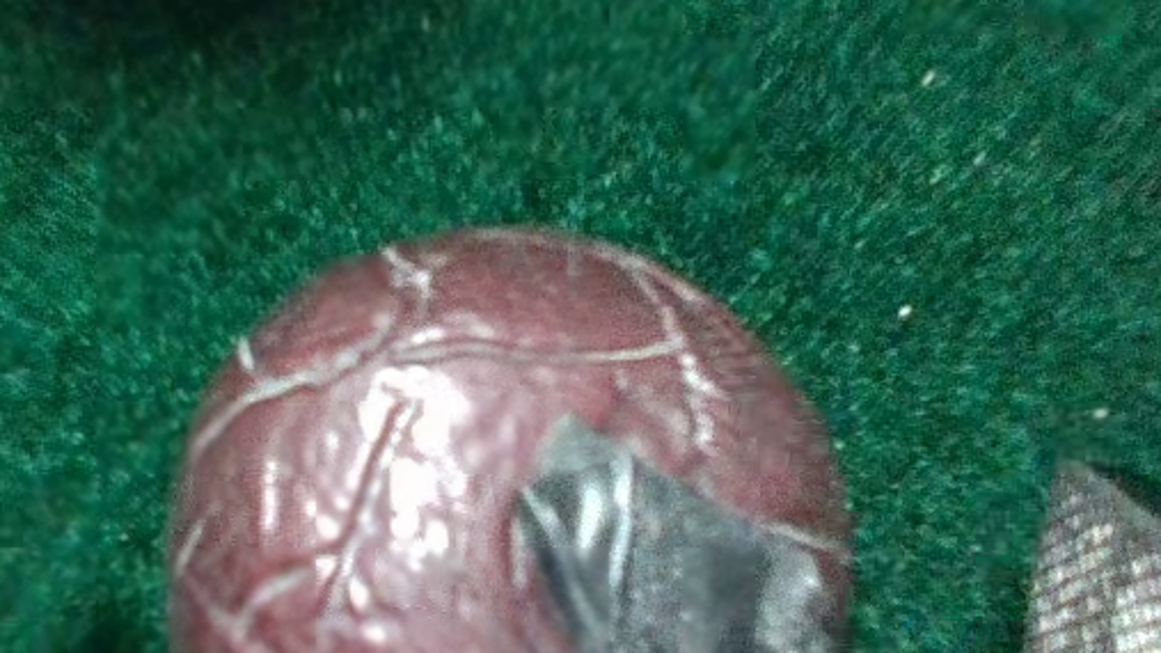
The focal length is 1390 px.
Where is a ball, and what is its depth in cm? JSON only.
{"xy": [417, 470], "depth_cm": 10.7}
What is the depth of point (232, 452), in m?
0.11
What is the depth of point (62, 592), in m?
0.15
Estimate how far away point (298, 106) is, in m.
0.16
